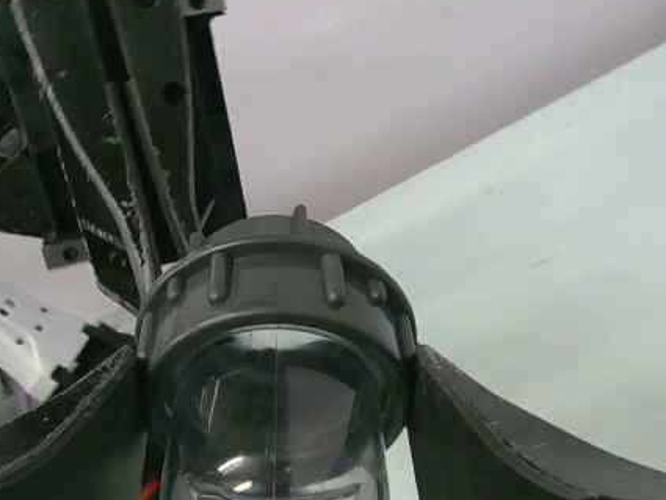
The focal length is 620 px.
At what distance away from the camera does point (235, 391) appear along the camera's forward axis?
126 millimetres

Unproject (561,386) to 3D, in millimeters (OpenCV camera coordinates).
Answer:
(167, 100, 457)

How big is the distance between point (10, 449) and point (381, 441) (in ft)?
0.26

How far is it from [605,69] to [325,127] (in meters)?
0.36

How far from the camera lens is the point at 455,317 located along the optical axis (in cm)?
55.6

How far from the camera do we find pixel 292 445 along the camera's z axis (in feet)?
0.40

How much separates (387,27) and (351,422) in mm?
668

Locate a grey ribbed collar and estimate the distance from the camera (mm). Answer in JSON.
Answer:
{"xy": [278, 290], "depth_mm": 132}

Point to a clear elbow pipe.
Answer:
[270, 488]

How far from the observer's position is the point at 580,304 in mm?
507

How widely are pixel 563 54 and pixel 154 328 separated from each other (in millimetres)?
771

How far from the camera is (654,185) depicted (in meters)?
0.58

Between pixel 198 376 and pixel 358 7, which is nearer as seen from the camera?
pixel 198 376

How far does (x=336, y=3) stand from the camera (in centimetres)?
70.1

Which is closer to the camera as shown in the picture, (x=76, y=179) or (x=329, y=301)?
(x=329, y=301)

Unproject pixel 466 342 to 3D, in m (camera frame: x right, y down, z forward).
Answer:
(0.113, 0.079, 0.529)

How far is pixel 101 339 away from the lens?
0.50m

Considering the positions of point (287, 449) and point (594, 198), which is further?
point (594, 198)

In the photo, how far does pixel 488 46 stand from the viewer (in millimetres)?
762
